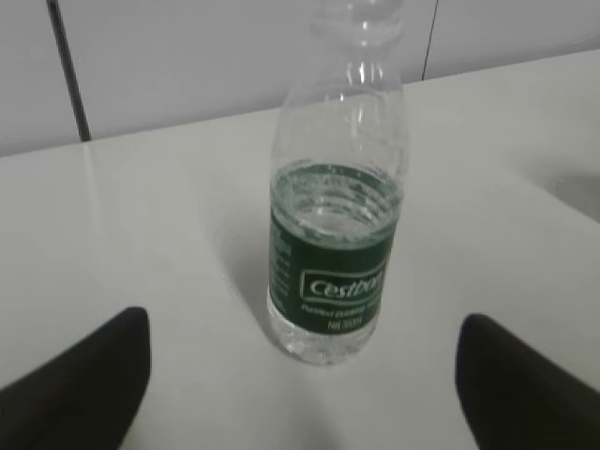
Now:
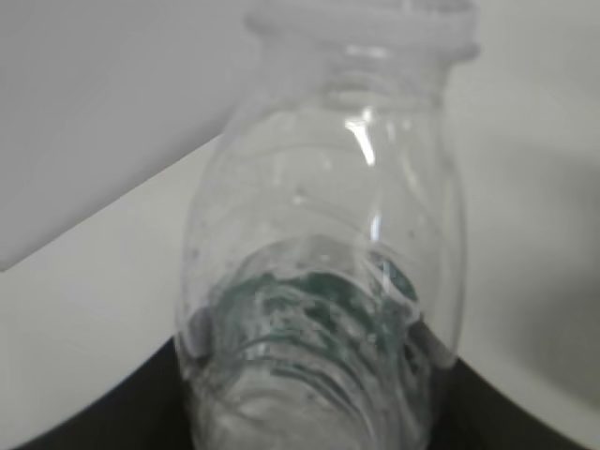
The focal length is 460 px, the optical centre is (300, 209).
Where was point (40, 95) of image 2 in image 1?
[189, 16]
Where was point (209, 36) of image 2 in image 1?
[325, 24]
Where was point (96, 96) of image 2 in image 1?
[226, 34]
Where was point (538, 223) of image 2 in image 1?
[547, 228]
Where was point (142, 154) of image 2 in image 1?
[239, 96]
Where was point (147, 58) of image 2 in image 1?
[273, 22]
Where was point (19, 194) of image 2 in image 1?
[142, 85]
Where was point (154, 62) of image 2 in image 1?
[277, 27]
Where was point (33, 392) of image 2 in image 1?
[108, 212]
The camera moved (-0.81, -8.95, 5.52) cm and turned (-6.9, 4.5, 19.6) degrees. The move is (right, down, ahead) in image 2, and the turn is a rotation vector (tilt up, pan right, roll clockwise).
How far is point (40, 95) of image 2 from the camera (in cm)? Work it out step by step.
Same point in image 1: (189, 16)
Lens distortion: small
Corrected for the turn = (189, 16) rotated by (6.9, -4.5, -19.6) degrees = (69, 2)
Parallax in y = 2 - 95 = -93 px
Pixels from centre = 2 - 209 = -207 px
Depth = (focal length · move down - pixels from centre · move ahead) / parallax = (460 · (-8.95) - (-207) · 5.52) / (-93) = (-4117 - (-1142.64)) / (-93) = -2974.36 / (-93) = 32.0 cm
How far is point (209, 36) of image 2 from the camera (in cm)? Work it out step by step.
Same point in image 1: (325, 24)
Lens distortion: small
Corrected for the turn = (325, 24) rotated by (6.9, -4.5, -19.6) degrees = (213, -35)
Parallax in y = -35 - 36 = -71 px
Pixels from centre = -35 - 209 = -244 px
Depth = (focal length · move down - pixels from centre · move ahead) / parallax = (460 · (-8.95) - (-244) · 5.52) / (-71) = (-4117 - (-1346.88)) / (-71) = -2770.12 / (-71) = 39.0 cm
